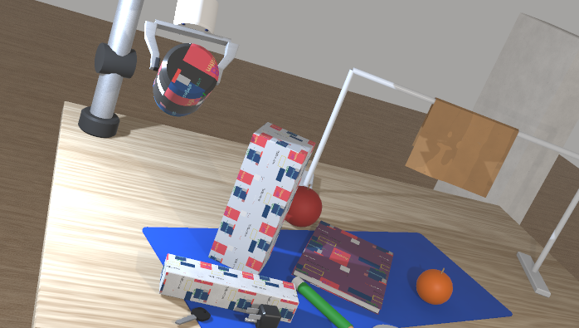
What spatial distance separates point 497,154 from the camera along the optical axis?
50.86 inches

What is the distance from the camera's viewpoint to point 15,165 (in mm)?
2642

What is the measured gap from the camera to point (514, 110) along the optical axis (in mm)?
2450

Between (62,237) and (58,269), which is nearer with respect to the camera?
(58,269)

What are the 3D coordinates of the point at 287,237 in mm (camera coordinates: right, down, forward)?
(-4, 126, 1140)

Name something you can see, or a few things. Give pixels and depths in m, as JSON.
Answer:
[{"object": "box", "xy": [226, 286], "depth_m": 0.870}, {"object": "jar", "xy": [185, 79], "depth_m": 0.893}, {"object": "plug", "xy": [265, 317], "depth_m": 0.853}]

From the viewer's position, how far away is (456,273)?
1.254m

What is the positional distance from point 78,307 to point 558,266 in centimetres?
111.2

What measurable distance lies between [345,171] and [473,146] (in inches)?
13.92

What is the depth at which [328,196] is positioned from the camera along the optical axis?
1.379 m

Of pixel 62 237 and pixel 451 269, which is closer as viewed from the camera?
pixel 62 237

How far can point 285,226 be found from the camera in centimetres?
118.1

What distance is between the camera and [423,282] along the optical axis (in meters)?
1.087

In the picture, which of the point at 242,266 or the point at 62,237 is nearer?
the point at 62,237

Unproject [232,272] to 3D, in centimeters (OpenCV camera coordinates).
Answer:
(-7.8, 14.9, 90.3)

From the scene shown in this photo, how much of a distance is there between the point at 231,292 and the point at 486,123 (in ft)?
2.153

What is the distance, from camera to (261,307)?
0.865 m

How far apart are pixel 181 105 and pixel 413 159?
55.7 centimetres
